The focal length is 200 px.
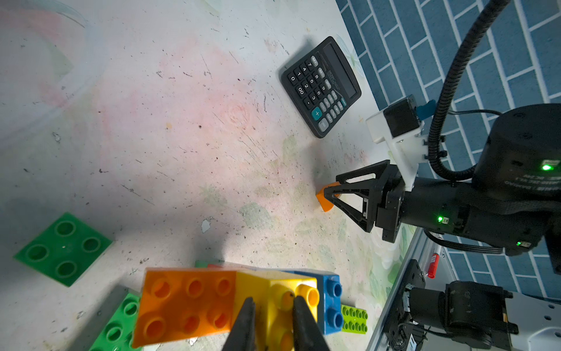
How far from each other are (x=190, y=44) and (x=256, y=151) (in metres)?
0.14

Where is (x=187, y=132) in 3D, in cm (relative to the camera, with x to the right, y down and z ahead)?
(-9.5, -5.7, 21.6)

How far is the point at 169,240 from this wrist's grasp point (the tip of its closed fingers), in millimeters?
135

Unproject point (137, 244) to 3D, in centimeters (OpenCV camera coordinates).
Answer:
(-12.0, 4.5, 17.2)

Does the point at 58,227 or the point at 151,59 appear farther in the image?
the point at 151,59

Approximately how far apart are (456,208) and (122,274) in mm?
321

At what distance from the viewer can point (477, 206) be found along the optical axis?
0.618 feet

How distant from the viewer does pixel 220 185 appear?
0.23 m

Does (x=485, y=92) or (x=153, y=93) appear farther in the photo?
(x=485, y=92)

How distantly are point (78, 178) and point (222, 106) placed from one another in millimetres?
155

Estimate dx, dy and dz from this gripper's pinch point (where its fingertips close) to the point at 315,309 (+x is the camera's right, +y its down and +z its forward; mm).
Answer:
(20, 5, 1)

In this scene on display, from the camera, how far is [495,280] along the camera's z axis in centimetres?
55.8

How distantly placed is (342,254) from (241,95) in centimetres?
27.9

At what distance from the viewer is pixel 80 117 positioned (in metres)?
0.17

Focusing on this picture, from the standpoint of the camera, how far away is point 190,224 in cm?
20.0

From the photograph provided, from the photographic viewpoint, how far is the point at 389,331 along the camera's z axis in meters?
0.35

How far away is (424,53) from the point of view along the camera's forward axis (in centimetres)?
47.3

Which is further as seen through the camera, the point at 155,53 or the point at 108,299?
the point at 155,53

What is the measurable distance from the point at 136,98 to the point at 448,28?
2.042 ft

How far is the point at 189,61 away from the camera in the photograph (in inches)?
9.13

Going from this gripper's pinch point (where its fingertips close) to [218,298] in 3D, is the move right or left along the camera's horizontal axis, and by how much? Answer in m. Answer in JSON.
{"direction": "left", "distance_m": 0.030}

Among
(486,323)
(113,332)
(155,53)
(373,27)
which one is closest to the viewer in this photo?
(113,332)

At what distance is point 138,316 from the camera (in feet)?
0.29

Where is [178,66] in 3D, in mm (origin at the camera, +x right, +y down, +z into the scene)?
(-108, -130, 223)

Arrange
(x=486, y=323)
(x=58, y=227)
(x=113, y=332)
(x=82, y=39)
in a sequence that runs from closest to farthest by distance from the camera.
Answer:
(x=58, y=227), (x=113, y=332), (x=82, y=39), (x=486, y=323)

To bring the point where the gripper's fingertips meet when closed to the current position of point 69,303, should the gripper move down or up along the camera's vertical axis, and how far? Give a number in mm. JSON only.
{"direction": "down", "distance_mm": 28}

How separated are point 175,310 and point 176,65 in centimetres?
23.3
